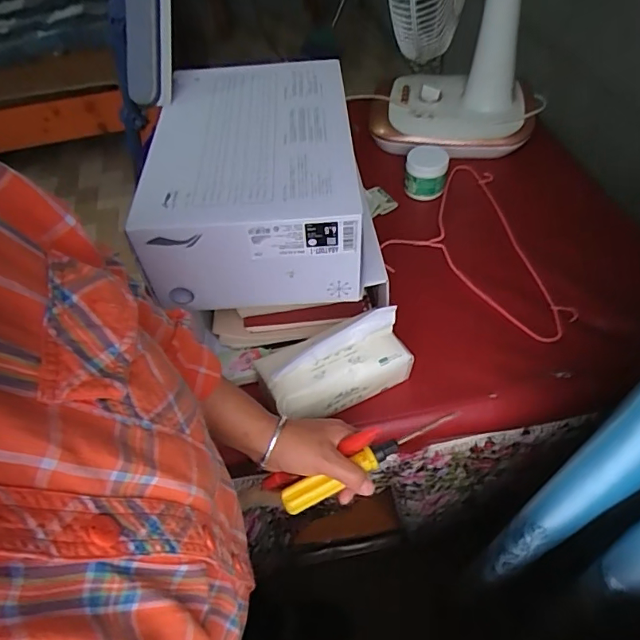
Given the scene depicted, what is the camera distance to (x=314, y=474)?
0.451m

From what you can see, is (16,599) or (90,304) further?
(90,304)

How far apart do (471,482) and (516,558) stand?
20.4 centimetres

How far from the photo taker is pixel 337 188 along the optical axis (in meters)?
0.485

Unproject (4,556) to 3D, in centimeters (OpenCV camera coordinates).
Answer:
(-11.6, 8.7, 17.6)

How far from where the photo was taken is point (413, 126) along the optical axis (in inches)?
36.05

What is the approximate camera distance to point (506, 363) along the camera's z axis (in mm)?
636

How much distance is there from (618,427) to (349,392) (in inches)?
11.04

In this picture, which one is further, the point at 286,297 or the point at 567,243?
the point at 567,243

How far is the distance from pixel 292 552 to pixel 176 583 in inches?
37.79

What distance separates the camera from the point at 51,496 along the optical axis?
205 mm

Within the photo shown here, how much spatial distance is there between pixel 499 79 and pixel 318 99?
504 millimetres

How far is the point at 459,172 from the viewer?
0.899m

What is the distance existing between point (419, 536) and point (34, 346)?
1.076 metres

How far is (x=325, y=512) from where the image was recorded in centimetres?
101.4

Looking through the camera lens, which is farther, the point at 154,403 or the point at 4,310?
the point at 154,403

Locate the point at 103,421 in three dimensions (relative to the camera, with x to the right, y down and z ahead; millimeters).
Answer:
(-108, 50, 237)

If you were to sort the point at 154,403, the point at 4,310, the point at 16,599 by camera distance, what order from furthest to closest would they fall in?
1. the point at 154,403
2. the point at 4,310
3. the point at 16,599

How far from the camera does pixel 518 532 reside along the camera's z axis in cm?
58.5

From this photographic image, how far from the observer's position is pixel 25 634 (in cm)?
17.2

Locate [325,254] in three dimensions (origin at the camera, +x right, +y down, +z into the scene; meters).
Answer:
(0.006, -0.068, 0.492)

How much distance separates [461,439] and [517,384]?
10.6 centimetres

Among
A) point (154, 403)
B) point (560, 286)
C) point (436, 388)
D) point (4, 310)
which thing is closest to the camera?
point (4, 310)
